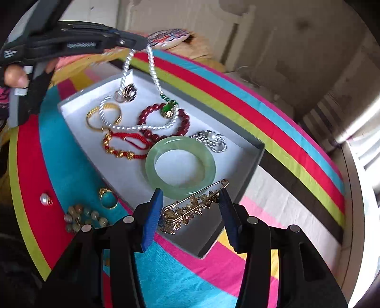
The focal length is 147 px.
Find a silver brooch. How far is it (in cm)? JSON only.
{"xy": [214, 140], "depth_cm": 20.0}
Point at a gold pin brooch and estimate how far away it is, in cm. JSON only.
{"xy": [190, 203], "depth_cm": 12.0}
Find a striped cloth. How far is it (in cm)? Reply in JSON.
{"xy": [238, 99], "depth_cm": 31.9}
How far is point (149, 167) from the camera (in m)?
0.151
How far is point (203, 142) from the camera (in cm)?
19.9
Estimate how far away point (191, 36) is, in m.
0.812
